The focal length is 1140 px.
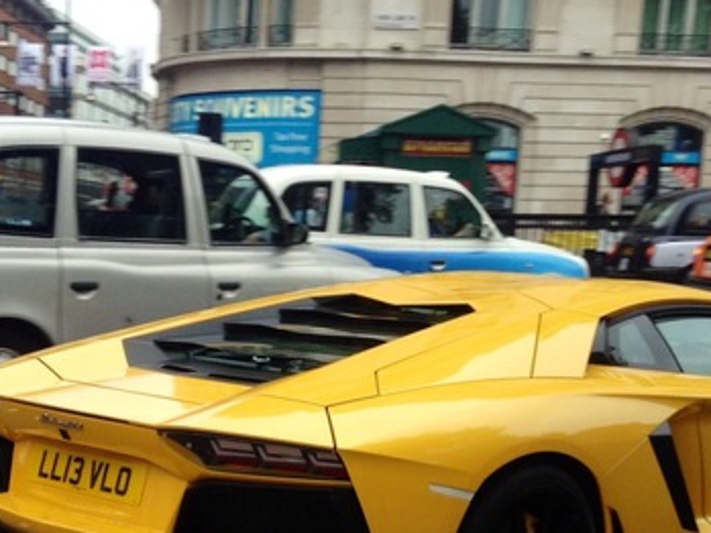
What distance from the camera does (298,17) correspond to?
27.3m

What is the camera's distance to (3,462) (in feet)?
11.2

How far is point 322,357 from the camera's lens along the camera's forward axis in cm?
346

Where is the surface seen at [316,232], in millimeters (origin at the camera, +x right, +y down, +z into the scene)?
(-336, -293, 10082)

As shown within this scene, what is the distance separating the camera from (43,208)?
21.6 ft

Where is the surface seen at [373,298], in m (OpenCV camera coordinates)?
(0.07, 0.12, 4.15)

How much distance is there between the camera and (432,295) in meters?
4.07

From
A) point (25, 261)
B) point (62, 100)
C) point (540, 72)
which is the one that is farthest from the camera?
point (62, 100)

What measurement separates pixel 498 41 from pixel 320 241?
1845 centimetres

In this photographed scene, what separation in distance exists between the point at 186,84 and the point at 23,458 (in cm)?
2761

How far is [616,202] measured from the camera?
23.5m

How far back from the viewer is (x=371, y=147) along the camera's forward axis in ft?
64.9

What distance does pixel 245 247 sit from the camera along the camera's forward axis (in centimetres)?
745

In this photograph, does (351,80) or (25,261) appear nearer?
(25,261)

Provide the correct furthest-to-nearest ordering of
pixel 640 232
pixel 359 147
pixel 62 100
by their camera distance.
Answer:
pixel 62 100
pixel 359 147
pixel 640 232

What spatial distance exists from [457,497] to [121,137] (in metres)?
4.60

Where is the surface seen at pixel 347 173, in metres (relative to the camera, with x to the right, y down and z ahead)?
(-0.07, -0.82, 10.22)

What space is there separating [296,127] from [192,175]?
20402mm

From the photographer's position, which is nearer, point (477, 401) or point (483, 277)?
point (477, 401)

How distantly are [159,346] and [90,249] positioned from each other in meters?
3.01

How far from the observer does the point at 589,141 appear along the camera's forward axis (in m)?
26.8

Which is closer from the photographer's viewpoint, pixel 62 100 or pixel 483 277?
pixel 483 277

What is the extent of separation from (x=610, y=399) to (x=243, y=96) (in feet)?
84.4
